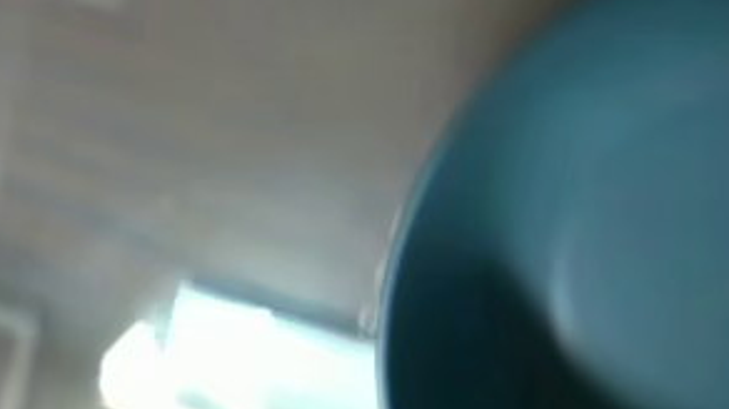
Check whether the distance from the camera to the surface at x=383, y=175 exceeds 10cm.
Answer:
Yes
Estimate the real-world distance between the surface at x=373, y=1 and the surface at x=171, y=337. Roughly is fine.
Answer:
12cm
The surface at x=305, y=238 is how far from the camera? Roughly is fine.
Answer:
24cm
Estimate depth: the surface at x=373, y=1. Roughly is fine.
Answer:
23cm
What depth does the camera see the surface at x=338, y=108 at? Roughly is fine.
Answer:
23cm
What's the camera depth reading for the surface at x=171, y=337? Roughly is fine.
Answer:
25cm
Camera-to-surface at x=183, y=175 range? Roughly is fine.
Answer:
24cm
